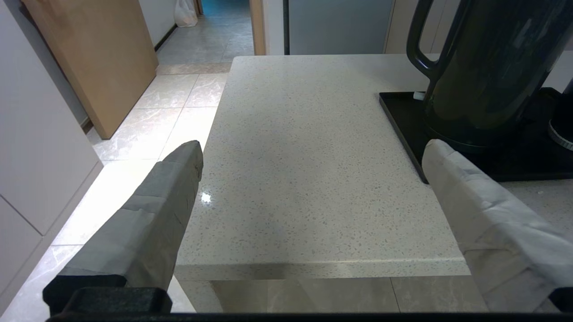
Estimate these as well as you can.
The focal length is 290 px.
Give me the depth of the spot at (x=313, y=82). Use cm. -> 66.7cm
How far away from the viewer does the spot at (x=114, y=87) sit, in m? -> 1.971m
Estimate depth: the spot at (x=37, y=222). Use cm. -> 128.5cm
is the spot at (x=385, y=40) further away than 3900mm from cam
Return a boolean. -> false
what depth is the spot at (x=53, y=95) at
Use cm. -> 135.5cm
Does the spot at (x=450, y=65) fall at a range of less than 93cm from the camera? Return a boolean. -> true
